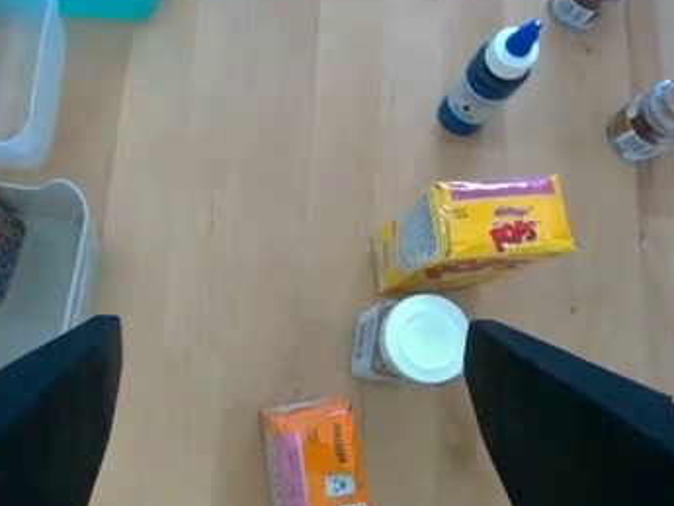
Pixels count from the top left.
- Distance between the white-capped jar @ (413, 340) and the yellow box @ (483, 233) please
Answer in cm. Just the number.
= 6
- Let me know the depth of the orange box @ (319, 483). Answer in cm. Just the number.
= 29
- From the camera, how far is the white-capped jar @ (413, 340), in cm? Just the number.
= 33
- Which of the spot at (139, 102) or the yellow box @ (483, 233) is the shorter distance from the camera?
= yellow box @ (483, 233)
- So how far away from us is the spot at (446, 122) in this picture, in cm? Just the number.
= 47
